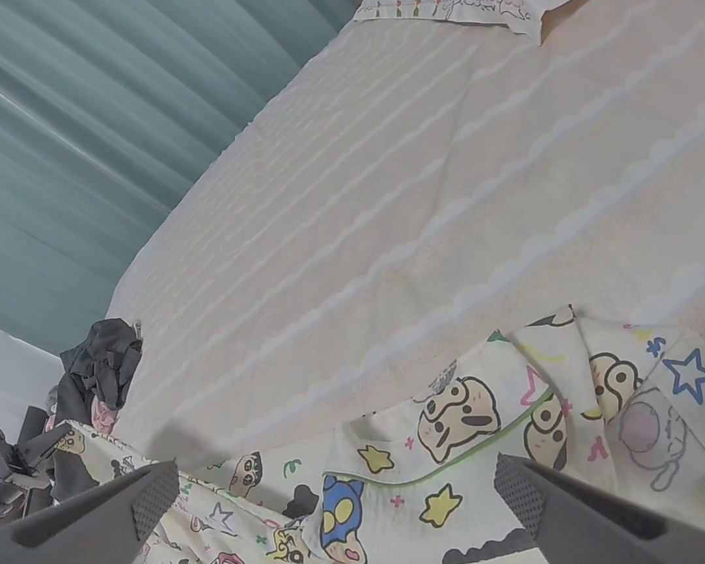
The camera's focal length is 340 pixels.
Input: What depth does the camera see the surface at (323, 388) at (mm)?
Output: 270 mm
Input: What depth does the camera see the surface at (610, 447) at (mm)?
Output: 130 mm
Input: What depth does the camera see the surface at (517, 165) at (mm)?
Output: 254 mm
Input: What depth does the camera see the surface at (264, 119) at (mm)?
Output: 985 mm
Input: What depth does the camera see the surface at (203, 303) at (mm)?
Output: 535 mm
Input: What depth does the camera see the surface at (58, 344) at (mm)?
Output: 1929 mm
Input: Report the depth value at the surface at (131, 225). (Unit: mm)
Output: 1570 mm
